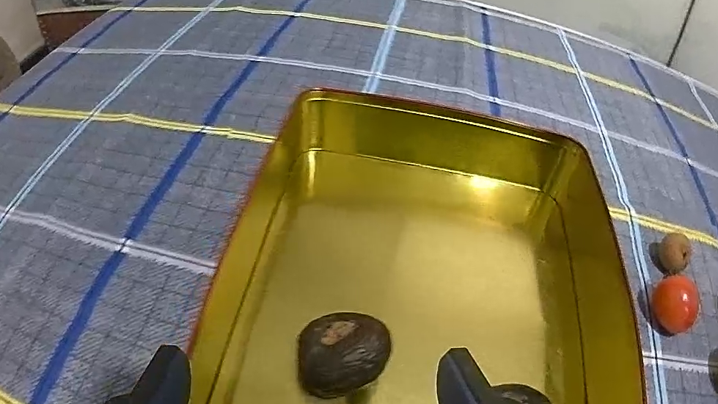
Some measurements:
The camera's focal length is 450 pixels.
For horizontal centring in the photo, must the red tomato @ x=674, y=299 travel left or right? left
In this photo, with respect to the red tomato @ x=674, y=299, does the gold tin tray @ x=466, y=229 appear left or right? left
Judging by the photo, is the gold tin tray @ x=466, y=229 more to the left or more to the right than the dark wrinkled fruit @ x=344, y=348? right
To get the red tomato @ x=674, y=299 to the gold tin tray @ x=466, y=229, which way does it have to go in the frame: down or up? up
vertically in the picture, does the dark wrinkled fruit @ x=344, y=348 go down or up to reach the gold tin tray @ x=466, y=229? up
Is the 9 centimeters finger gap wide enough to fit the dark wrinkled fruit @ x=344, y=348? yes
